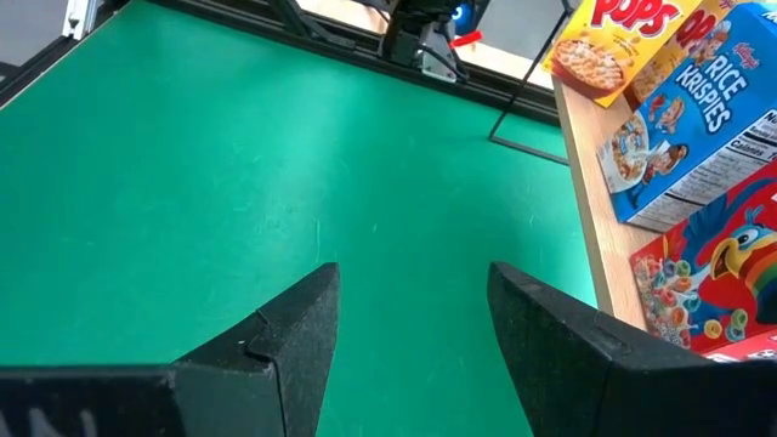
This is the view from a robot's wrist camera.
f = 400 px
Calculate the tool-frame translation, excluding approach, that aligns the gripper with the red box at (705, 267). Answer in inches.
Shift 5.9 inches right and 1.4 inches down.
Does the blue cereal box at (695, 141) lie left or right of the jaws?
Right, that's it.
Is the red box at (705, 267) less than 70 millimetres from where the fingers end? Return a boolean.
False
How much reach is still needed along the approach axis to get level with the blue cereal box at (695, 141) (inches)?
Looks like 5.1 inches.
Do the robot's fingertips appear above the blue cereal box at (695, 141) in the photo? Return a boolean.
False.
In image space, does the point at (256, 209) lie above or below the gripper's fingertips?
In the photo, the point at (256, 209) is above the gripper's fingertips.
